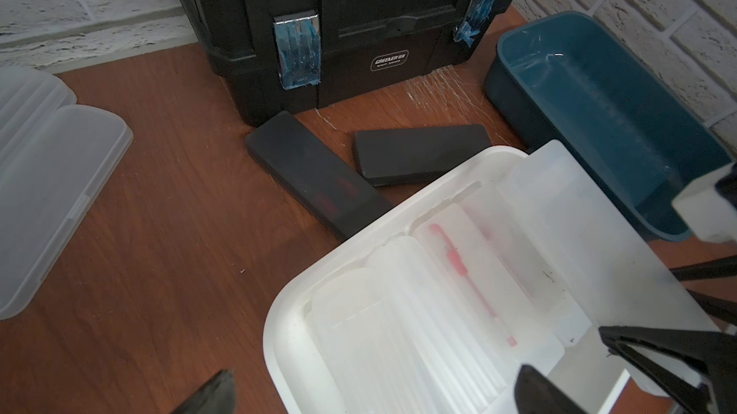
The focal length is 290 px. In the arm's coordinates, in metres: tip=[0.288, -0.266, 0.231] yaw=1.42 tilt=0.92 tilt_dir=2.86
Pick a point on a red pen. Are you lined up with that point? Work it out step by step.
Red pen: at (456, 262)
Spot straight below the gripper: (342, 365)
Offset right in the picture ≈ 0.133 m
Offset up in the picture ≈ 0.103 m
Picture right, in the arm's axes = (cos(yaw), sin(yaw)) = (cos(1.42), sin(1.42)) = (0.150, 0.989)
Picture up, in the arm's axes = (-sin(yaw), cos(yaw)) = (-0.989, 0.150)
Move = offset right × picture right + offset up × picture up = 0.133 × (0.150, 0.989) + 0.103 × (-0.989, 0.150) = (-0.082, 0.147) m
Target = tip + move = (0.288, -0.266) + (-0.082, 0.147) = (0.206, -0.119) m
Distance to move = √((-0.082)² + 0.147²) = 0.168 m
Lined up (within 0.02 m)? 0.168 ≥ 0.02, so no
